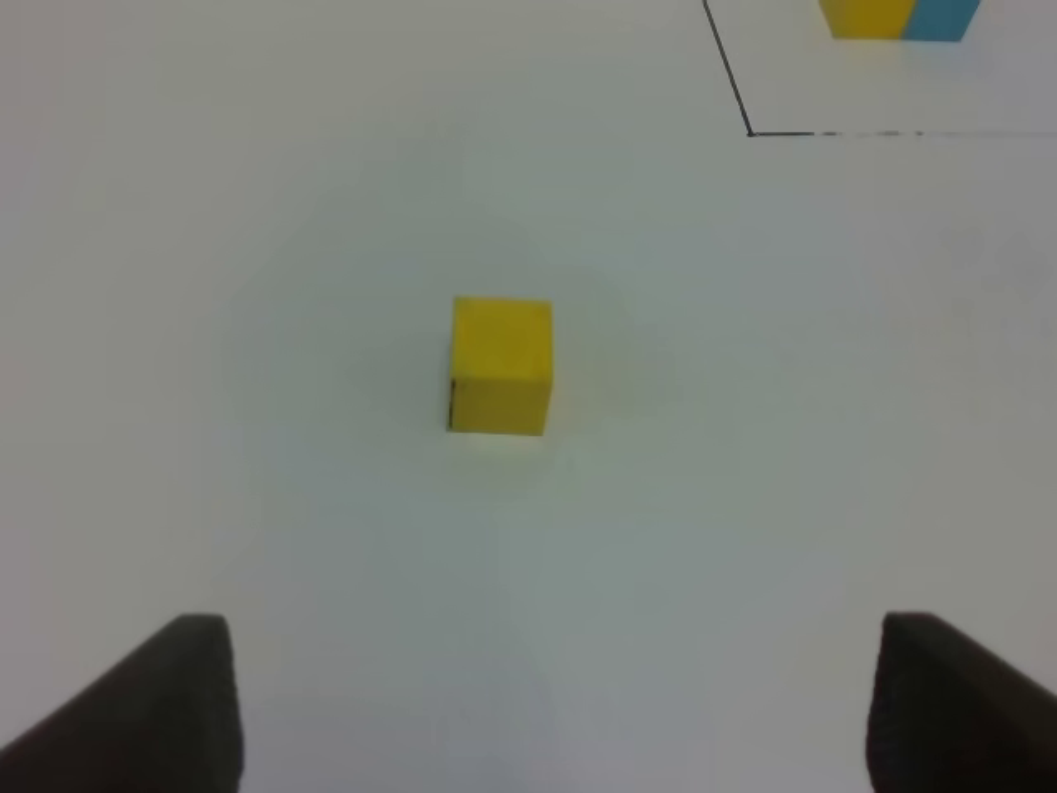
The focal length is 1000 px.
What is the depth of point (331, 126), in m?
0.50
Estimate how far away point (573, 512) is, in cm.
39.1
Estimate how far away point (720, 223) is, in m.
0.49
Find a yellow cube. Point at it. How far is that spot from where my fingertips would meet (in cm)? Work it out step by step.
Where the fingertips would meet: at (565, 647), depth: about 12.4 cm
Yellow cube: at (499, 365), depth: about 37.4 cm
Ahead = object depth - fingertip depth = 37.4 - 12.4 = 25.0 cm
Right of the fingertips: about -1.8 cm
Down from the fingertips: about -4.4 cm
Total distance = sqrt(ahead^2 + right^2 + down^2) = sqrt(25.0^2 + (-1.8)^2 + (-4.4)^2) = 25.4 cm
